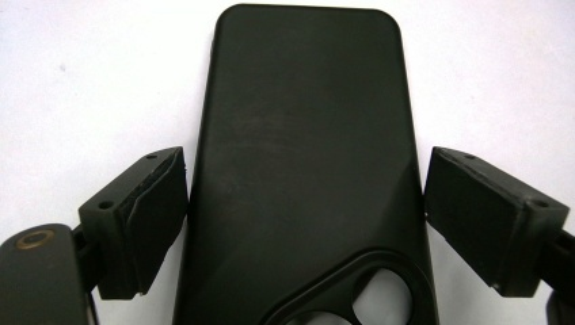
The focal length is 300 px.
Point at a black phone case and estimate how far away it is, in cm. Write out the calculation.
Pixel: (305, 218)
Opposite edges: (195, 165), (417, 165)
Span in pixels = 417 - 195 = 222 px
True span ≈ 7.1 cm
Distance = focal length × true span / span in pixels = 300 × 7.1 / 222 = 9.6 cm
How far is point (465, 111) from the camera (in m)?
0.122
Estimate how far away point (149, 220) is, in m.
0.071
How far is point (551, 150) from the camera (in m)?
0.117
